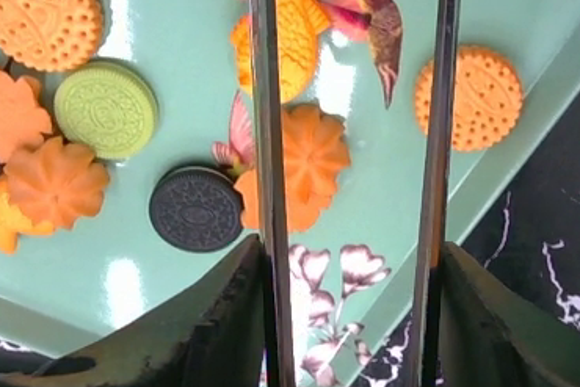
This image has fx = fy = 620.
If the photo were flipped vertically, which side would the round black cookie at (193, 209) be on, left or right?
left
Which side should I shove the round black cookie from, right or left, so it slides out of the frame across the closer side edge?
right
